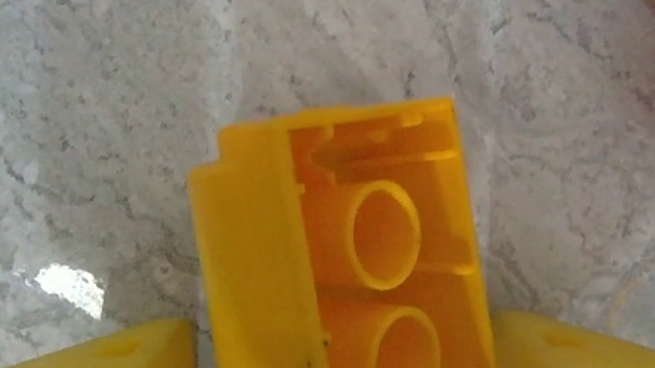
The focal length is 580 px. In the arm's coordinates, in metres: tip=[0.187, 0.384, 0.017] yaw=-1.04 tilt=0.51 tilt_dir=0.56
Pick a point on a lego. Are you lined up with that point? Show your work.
Lego: at (337, 246)
Spot straight below the gripper: (341, 343)
Error right in the picture ≈ 0.000 m
Error up in the picture ≈ 0.020 m
Picture right, in the arm's axes = (cos(yaw), sin(yaw)) = (cos(-1.04), sin(-1.04)) = (0.506, -0.862)
Picture up, in the arm's axes = (-sin(yaw), cos(yaw)) = (0.862, 0.506)
Move = error right × picture right + error up × picture up = 0.000 × (0.506, -0.862) + 0.020 × (0.862, 0.506) = (0.017, 0.010) m
New position = tip + move = (0.187, 0.384) + (0.017, 0.010) = (0.204, 0.394) m
Length of the move = √(0.017² + 0.010²) = 0.01972 m
Lined up (within 0.02 m)? 0.01972 < 0.02, so yes
